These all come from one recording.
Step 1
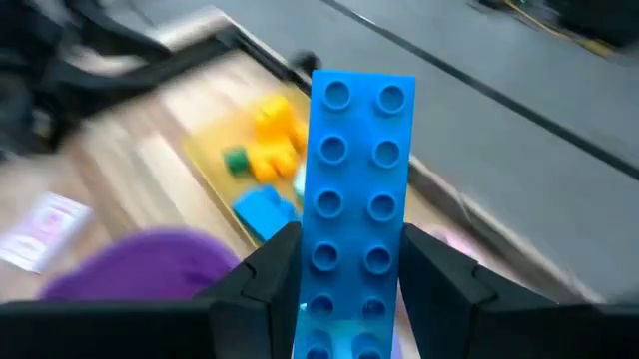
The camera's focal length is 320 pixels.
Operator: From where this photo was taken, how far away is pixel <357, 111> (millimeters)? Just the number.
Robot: 97
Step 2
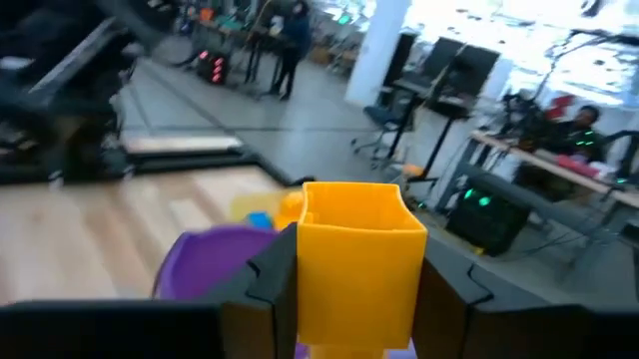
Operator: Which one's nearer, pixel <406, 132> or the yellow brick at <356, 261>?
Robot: yellow brick at <356, 261>
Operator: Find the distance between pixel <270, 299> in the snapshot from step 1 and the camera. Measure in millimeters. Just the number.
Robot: 61
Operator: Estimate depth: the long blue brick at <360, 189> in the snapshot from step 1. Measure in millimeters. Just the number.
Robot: 97
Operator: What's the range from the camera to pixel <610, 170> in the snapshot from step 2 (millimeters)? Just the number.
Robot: 2679
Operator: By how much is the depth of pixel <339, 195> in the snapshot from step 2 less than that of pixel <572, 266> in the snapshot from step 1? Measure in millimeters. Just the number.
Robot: 1151
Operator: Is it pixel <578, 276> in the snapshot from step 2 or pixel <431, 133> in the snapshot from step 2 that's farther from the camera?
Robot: pixel <431, 133> in the snapshot from step 2
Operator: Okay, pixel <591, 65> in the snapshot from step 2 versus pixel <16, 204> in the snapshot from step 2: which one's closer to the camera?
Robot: pixel <16, 204> in the snapshot from step 2
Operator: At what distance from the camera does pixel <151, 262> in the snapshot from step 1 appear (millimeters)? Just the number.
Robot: 294
